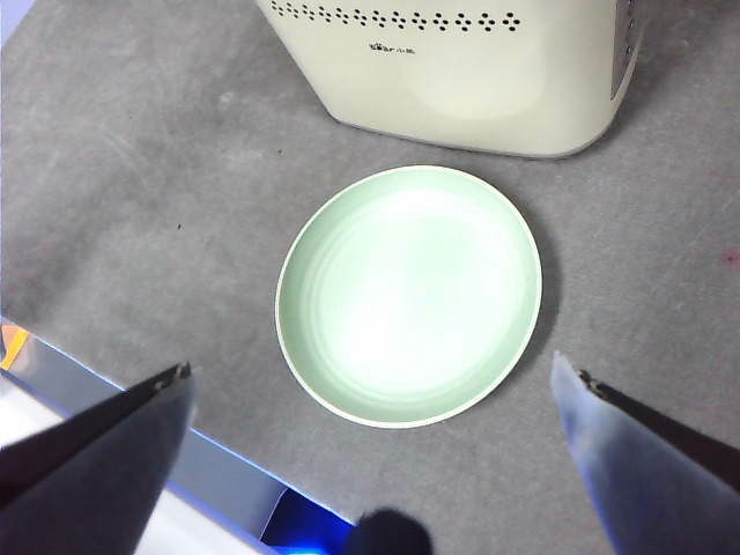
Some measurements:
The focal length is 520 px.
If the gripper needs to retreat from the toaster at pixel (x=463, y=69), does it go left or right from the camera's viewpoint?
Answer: left
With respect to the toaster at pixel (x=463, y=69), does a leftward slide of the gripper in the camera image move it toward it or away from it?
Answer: away from it
